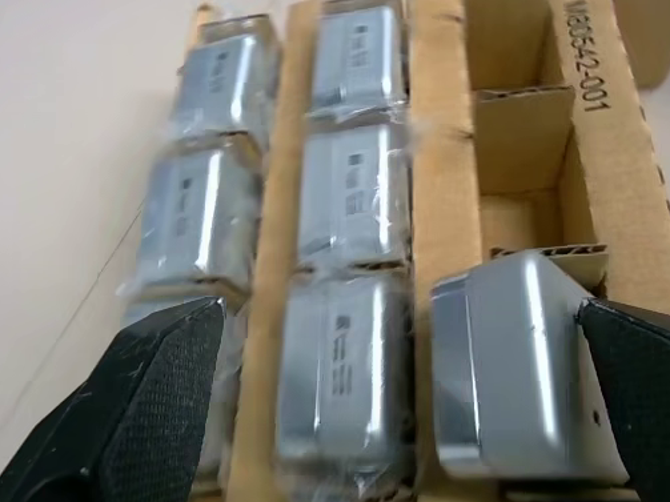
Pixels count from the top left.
Point 605,155 closer than point 353,480? Write 1 for yes and 0 for no.
=> 0
Point to any tray. Answer absent if you can't see it.
=> 621,156
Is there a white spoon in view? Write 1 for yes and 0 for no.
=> 0
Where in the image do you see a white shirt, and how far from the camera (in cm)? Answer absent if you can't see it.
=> absent
